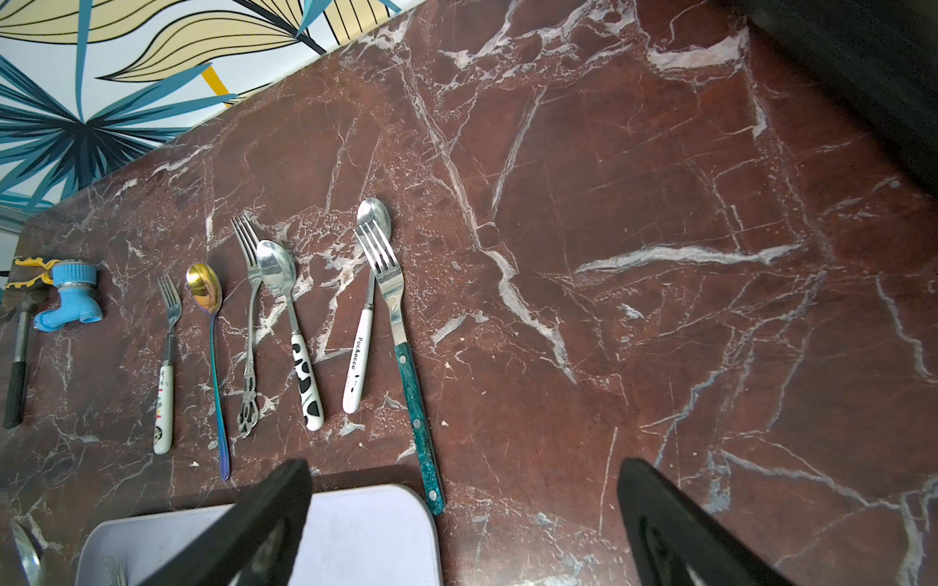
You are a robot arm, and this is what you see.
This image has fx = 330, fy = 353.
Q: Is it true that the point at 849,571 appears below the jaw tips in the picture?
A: Yes.
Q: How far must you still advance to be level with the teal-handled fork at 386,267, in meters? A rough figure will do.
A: Close to 0.21 meters.
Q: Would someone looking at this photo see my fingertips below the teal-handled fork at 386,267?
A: Yes.
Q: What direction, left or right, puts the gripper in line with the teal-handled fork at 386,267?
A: For the teal-handled fork at 386,267, it's left.
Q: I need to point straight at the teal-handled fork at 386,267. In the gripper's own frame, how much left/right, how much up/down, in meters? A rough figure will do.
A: Go 0.07 meters left and 0.03 meters down.
